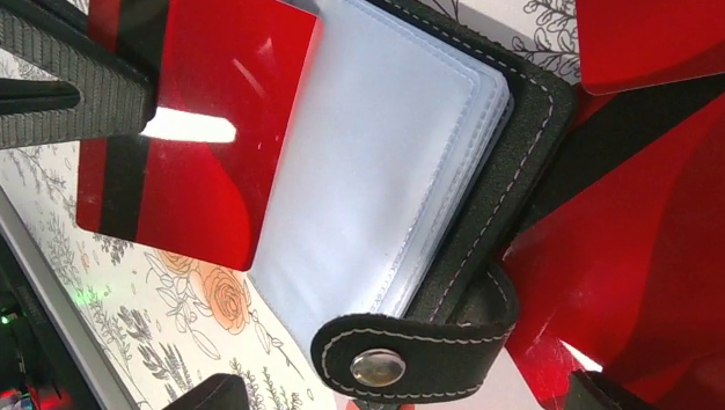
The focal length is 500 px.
* **range to the strap at (418, 359) (cm):** 9
* **measured depth of the spot at pixel (134, 163) (cm):** 15
* **straight-line distance the strap at (418, 359) to the spot at pixel (227, 51) (cm):** 9
* **sensor-to-spot at pixel (492, 327) distance (cm):** 9
* **camera distance the spot at pixel (227, 51) minus the spot at pixel (525, 9) (cm):** 3
* **camera range to the spot at pixel (468, 287) (cm):** 11
* **range to the spot at pixel (109, 109) (cm):** 13
* **line length the spot at pixel (468, 287) to the spot at pixel (115, 231) (cm):** 11
